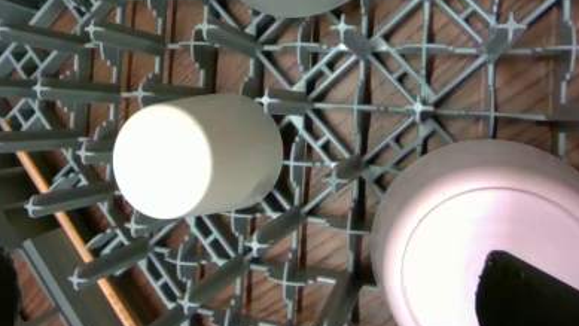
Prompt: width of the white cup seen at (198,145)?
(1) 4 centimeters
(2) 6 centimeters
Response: (2) 6 centimeters

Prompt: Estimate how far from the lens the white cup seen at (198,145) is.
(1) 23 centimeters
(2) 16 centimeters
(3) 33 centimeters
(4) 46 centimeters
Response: (1) 23 centimeters

